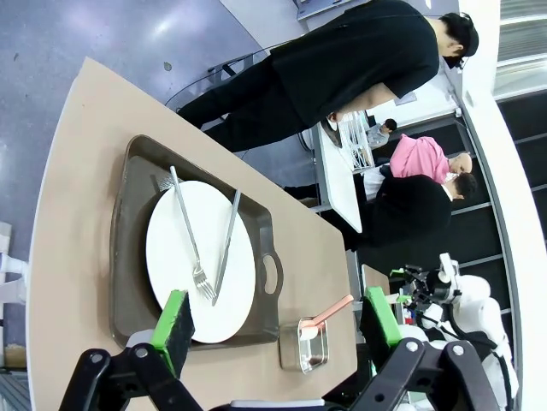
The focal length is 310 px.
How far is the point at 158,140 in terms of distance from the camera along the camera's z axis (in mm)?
468

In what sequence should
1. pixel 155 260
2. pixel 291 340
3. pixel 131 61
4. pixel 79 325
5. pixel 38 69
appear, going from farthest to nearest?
pixel 131 61
pixel 38 69
pixel 291 340
pixel 155 260
pixel 79 325

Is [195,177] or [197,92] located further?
[197,92]

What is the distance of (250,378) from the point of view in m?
0.525

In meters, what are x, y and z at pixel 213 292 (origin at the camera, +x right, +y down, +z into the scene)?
(-0.095, 0.130, 0.474)

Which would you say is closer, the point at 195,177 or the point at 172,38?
the point at 195,177

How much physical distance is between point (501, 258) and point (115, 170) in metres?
3.900

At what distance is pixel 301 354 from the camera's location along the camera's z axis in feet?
2.009

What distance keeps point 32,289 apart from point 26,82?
1211 mm

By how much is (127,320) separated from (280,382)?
1.341 feet

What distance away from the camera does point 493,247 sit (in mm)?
3001

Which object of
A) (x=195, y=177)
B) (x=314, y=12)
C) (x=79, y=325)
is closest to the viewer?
(x=79, y=325)

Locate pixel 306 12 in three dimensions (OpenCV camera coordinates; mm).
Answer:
(352, -2108, 2834)

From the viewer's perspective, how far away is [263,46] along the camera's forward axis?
10.826ft

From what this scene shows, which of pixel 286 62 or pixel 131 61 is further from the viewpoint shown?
pixel 131 61

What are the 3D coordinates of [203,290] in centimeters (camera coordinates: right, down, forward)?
(-10.7, 12.4, 46.0)

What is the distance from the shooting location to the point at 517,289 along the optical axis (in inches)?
102.29

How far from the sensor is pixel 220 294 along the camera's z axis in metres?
0.495

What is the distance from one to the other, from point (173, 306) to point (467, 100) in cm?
444.7

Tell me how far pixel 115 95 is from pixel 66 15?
135.9cm

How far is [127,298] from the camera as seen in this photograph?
1.151 feet

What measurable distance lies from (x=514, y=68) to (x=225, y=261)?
441.4cm

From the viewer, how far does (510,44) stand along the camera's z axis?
8.431 feet
